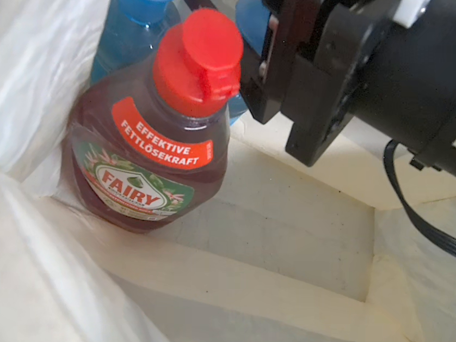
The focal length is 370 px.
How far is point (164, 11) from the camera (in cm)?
17.3
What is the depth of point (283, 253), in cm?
33.7
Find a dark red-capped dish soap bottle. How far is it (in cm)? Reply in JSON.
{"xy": [148, 132], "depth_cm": 14.5}
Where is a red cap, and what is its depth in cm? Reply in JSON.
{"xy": [199, 52], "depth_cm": 11.3}
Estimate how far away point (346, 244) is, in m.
0.367
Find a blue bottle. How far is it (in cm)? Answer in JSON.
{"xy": [141, 14], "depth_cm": 17.3}
